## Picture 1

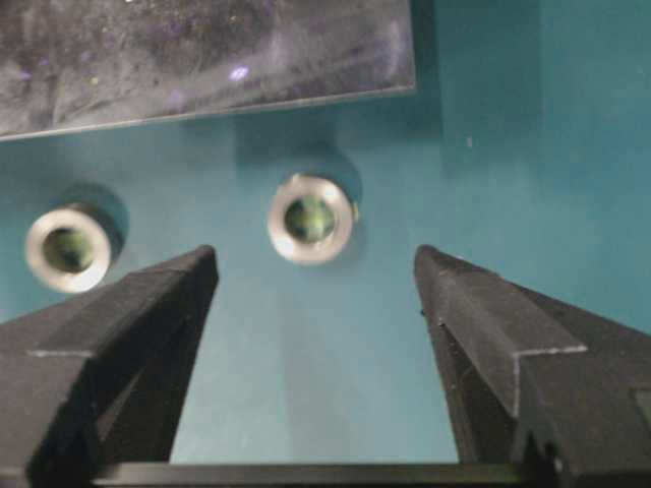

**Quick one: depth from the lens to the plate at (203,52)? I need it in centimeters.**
16.5

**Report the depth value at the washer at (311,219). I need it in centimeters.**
20.3

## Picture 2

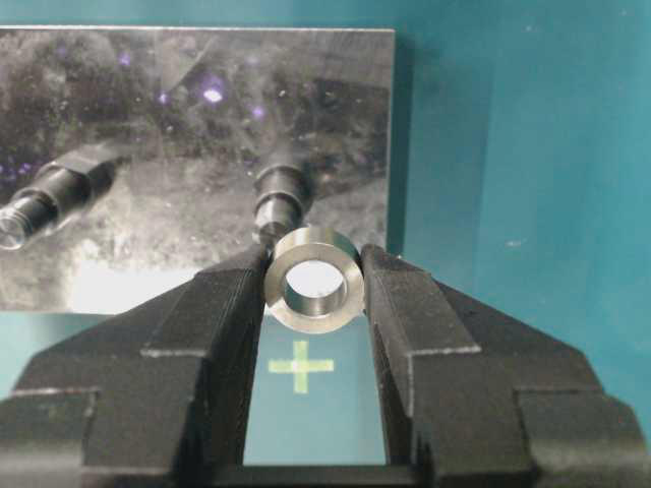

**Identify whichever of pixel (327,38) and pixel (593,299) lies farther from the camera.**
pixel (593,299)

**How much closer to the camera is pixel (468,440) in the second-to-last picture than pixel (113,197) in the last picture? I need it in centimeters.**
10.8

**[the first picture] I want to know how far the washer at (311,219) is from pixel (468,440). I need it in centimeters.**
9.9

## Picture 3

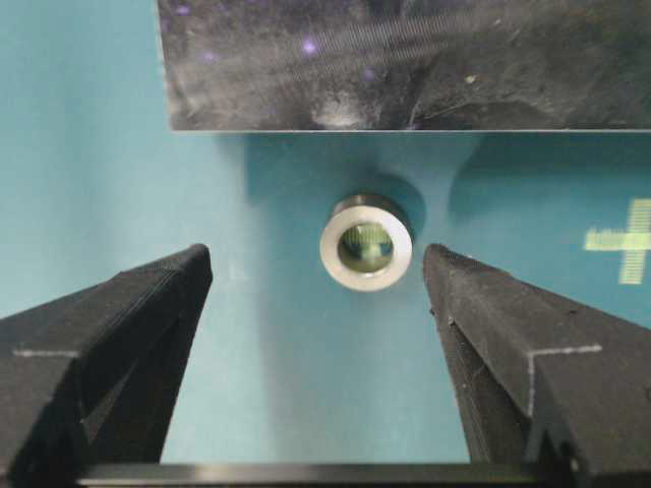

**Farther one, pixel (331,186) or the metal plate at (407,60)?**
pixel (331,186)

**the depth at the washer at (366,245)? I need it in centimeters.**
18.8

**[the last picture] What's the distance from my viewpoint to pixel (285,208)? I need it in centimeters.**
18.6

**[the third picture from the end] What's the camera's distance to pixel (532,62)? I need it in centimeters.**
18.9

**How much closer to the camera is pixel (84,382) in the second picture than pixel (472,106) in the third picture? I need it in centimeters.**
6.2

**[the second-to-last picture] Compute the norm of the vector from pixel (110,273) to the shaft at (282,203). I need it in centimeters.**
8.6

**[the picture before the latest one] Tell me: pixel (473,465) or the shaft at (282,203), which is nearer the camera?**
pixel (473,465)

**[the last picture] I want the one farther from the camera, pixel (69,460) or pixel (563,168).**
pixel (563,168)

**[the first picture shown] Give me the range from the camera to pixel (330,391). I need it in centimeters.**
22.0

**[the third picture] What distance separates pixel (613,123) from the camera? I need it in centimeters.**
14.2

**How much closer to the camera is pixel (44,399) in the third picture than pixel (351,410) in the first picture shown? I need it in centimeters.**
14.1

